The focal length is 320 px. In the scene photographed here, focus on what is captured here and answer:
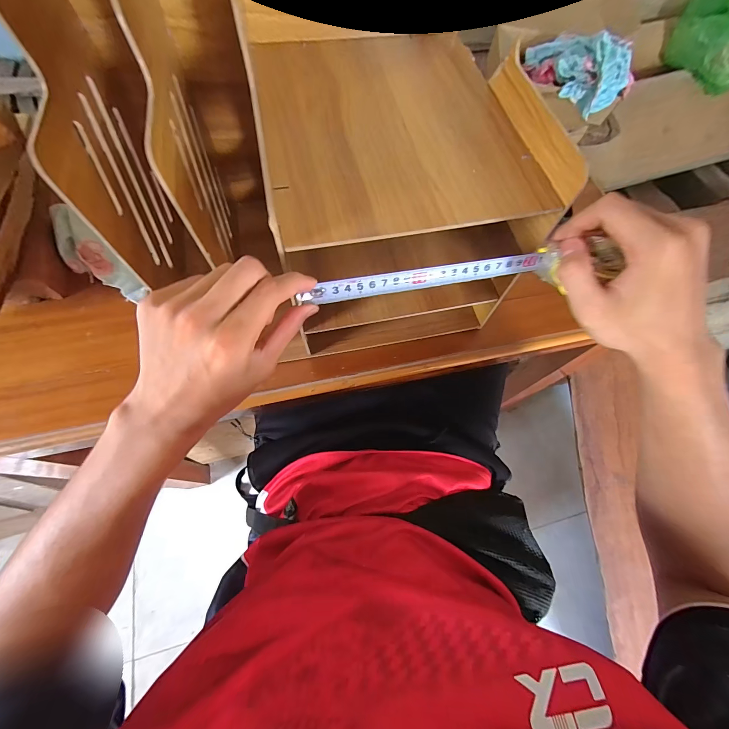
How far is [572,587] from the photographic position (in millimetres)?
921

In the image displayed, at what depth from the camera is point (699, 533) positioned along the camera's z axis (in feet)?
0.880

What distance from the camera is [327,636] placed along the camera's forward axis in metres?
0.214

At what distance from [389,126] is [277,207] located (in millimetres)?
142

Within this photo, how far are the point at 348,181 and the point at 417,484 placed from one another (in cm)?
33.2

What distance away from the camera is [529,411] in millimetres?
1137

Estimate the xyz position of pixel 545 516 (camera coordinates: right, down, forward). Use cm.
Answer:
(58.8, 49.4, 105.1)

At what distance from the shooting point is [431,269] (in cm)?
26.3

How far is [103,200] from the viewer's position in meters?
0.289

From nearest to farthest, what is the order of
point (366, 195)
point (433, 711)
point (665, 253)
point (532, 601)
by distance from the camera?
point (433, 711), point (665, 253), point (366, 195), point (532, 601)

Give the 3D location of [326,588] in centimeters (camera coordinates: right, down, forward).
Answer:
(-3.0, 17.4, 25.0)

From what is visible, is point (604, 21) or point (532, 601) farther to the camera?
point (604, 21)

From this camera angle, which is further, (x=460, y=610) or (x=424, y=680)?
(x=460, y=610)

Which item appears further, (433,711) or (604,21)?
(604,21)

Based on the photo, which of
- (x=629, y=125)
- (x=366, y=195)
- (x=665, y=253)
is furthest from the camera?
(x=629, y=125)

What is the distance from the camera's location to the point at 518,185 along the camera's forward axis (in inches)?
10.68

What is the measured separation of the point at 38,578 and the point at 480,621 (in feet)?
0.979

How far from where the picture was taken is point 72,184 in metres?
0.252

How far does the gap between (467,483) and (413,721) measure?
0.275 meters

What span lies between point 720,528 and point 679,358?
150 mm

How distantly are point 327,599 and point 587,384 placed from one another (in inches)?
29.73

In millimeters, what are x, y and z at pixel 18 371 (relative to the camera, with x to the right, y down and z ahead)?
(-431, 9, 402)

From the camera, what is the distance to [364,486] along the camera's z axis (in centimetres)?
39.1
